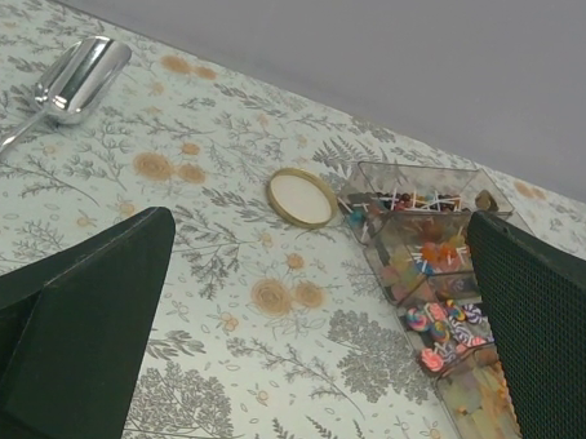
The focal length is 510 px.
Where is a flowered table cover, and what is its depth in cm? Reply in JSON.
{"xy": [278, 360], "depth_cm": 42.4}
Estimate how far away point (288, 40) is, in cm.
73.1
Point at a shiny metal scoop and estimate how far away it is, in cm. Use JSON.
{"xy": [69, 91], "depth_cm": 49.3}
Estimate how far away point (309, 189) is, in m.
0.607
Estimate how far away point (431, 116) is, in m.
0.833
